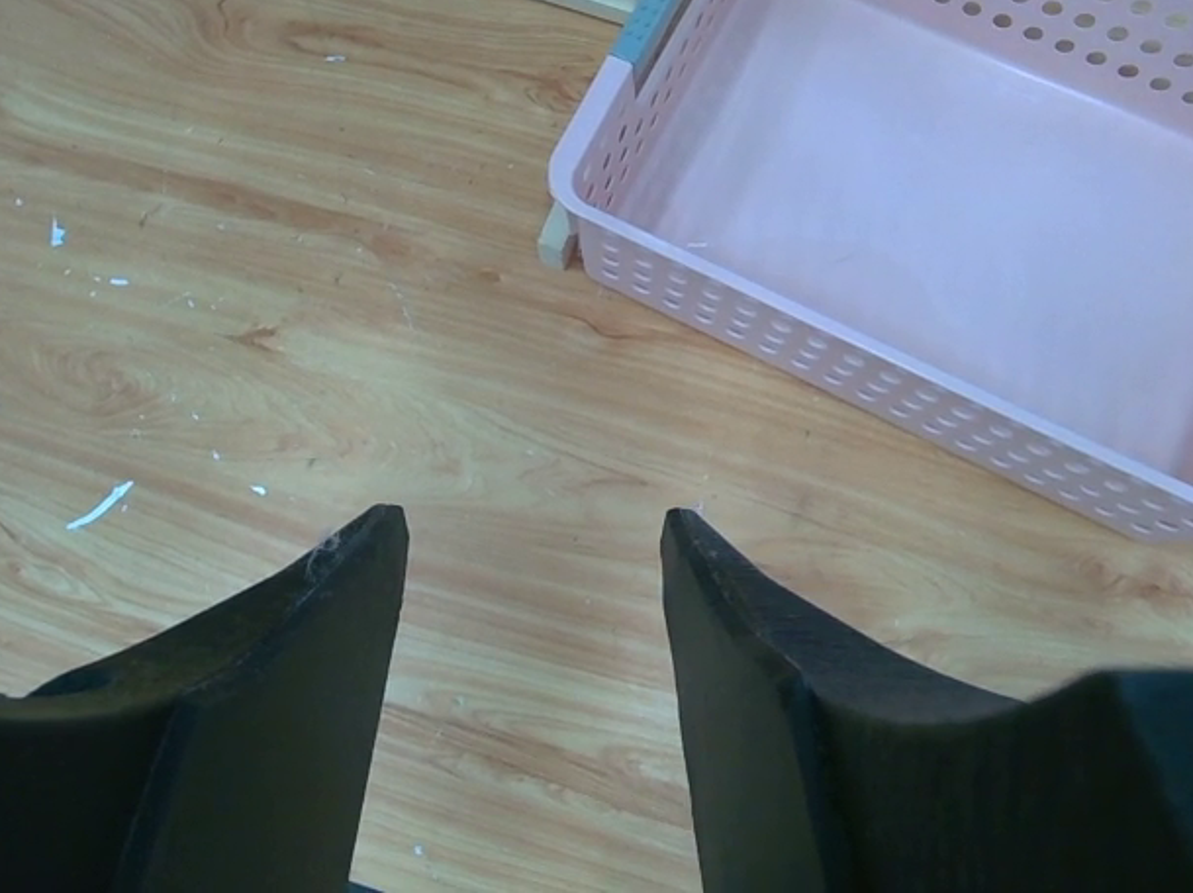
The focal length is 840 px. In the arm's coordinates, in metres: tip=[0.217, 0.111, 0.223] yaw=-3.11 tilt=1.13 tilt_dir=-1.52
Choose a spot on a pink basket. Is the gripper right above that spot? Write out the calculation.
Pink basket: pixel (1003, 179)
Going straight down, the gripper lands at: (574, 593)
Offset right in the image ≈ 0.199 m
Offset up in the image ≈ 0.188 m
Image right, in the arm's axes = (cos(yaw), sin(yaw)) = (cos(-3.11), sin(-3.11)) = (-1.000, -0.032)
Image up, in the arm's axes = (-sin(yaw), cos(yaw)) = (0.032, -1.000)
Move = offset right × image right + offset up × image up = 0.199 × (-1.000, -0.032) + 0.188 × (0.032, -1.000) = (-0.193, -0.194) m
New position = tip + move = (0.217, 0.111) + (-0.193, -0.194) = (0.024, -0.083) m
Distance to move = √((-0.193)² + (-0.194)²) = 0.274 m
Lined up (within 0.02 m)? 0.274 ≥ 0.02, so no
